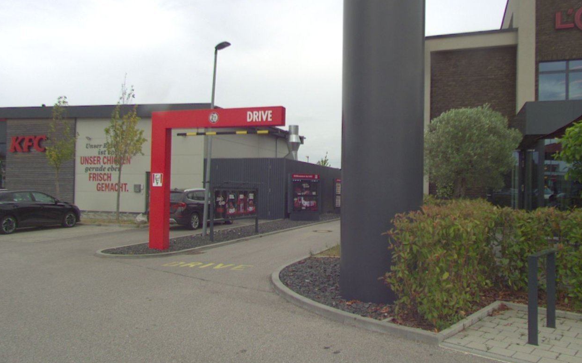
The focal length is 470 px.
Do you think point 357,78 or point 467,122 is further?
point 467,122

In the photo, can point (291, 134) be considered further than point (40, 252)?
Yes

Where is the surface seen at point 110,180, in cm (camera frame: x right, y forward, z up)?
(-1017, 2628, 6)

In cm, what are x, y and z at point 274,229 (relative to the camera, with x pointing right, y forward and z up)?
(-59, 1715, -174)

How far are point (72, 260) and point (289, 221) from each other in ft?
43.4

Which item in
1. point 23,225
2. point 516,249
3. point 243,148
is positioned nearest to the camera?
point 516,249

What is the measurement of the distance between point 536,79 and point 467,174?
8975 mm

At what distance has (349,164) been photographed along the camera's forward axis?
6631 mm

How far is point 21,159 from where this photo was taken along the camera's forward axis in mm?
28500

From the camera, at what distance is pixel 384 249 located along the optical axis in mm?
6310

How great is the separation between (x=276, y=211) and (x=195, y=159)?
5232 millimetres

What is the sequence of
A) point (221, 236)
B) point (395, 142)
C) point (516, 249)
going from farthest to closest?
point (221, 236), point (395, 142), point (516, 249)

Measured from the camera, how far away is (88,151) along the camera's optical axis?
26.9 meters

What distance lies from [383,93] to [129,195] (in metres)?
22.1

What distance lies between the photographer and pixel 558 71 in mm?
16383

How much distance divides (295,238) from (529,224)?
9484mm

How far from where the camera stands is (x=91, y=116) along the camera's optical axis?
26.5 m

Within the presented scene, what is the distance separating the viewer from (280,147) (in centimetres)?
3475

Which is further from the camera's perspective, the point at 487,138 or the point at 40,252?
the point at 40,252

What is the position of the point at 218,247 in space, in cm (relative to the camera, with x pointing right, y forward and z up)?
(-192, 1237, -170)

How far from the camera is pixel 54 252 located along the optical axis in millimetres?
11073

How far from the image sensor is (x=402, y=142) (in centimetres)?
631

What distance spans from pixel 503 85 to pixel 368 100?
12.5m
